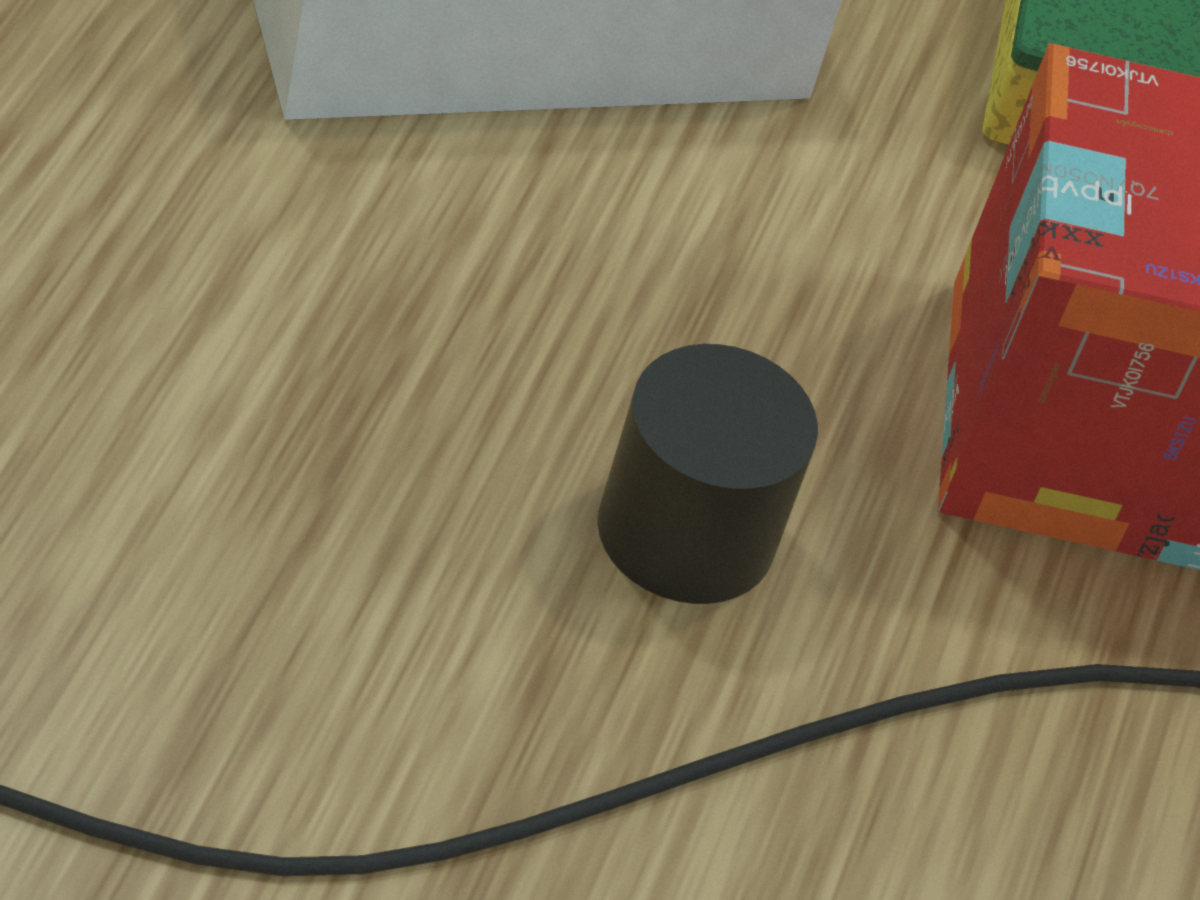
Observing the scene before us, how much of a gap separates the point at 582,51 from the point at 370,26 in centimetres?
5.0

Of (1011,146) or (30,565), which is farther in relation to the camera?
(1011,146)

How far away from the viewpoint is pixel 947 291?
720 mm

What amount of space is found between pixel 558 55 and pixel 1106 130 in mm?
132

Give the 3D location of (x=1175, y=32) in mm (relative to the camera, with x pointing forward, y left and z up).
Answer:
(744, -131, 95)

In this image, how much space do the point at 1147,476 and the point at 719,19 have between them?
0.477 feet

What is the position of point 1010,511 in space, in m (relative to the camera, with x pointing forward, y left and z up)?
(0.674, -0.085, -0.013)

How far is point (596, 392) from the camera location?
26.83 inches

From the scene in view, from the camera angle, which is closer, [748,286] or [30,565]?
[30,565]

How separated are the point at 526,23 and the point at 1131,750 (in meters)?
0.204

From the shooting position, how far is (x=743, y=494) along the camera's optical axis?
62.4cm

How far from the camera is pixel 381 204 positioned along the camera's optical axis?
0.705 meters

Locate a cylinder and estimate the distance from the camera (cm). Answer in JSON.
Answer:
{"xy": [706, 473], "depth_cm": 62.4}

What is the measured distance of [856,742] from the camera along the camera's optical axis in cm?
63.5

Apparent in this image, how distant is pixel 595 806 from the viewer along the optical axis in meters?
0.610

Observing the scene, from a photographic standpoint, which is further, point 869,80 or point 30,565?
point 869,80

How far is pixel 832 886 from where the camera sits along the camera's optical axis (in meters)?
0.613

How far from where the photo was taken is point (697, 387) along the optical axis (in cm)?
63.8
